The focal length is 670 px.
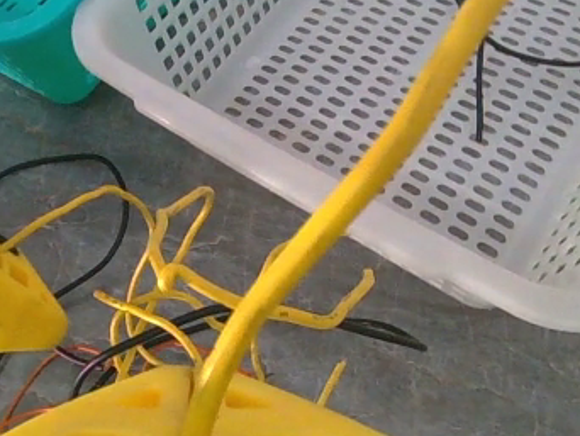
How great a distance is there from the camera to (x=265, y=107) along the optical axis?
1.284ft

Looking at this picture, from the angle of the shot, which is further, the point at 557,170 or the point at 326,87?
the point at 326,87

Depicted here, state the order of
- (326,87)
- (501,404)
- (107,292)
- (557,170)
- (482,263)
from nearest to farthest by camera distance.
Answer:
1. (482,263)
2. (501,404)
3. (107,292)
4. (557,170)
5. (326,87)

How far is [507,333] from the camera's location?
0.339 m

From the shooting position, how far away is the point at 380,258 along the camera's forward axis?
1.166 feet

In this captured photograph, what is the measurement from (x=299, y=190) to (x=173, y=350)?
126mm

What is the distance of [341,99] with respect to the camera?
393mm

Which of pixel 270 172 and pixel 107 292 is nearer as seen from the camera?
pixel 270 172

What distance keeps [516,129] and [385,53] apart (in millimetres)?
87

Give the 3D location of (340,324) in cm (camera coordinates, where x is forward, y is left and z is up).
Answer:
(33.8, -2.3, -5.1)

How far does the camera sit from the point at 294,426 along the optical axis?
0.077 metres

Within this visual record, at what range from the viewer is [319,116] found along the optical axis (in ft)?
1.272

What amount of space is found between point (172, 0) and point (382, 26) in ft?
0.472

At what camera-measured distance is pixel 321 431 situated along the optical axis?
0.249 ft

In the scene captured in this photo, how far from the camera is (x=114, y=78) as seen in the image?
28.0 cm

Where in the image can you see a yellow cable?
[411,104]

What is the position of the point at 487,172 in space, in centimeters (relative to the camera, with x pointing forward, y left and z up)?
(37.1, -10.4, 2.5)

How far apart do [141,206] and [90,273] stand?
0.047 m
